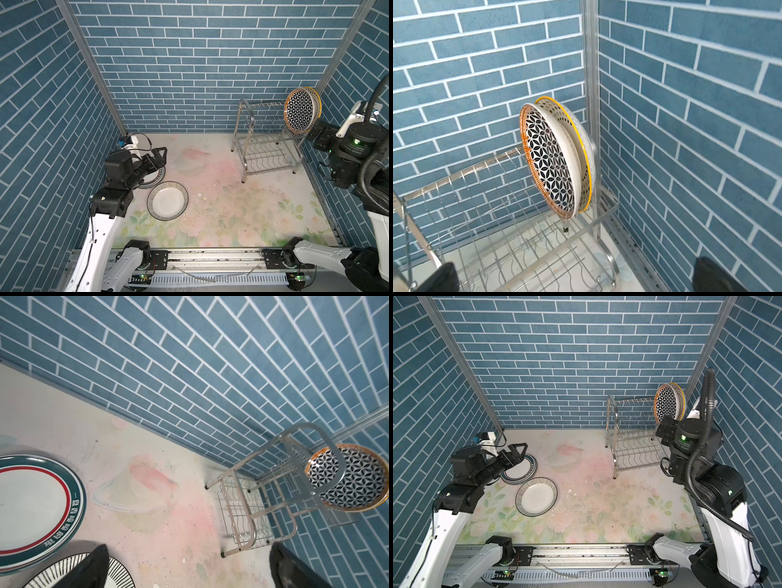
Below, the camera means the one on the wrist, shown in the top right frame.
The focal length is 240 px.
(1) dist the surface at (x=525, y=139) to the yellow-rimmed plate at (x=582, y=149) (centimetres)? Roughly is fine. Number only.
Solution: 17
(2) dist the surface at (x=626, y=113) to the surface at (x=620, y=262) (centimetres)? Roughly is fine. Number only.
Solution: 38
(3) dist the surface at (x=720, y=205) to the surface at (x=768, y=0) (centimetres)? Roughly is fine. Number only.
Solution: 28
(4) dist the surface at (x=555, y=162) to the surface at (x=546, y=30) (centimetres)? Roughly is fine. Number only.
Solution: 32
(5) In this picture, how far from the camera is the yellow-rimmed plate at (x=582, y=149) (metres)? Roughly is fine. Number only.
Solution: 0.35
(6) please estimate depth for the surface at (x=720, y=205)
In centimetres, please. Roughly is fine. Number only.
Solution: 41
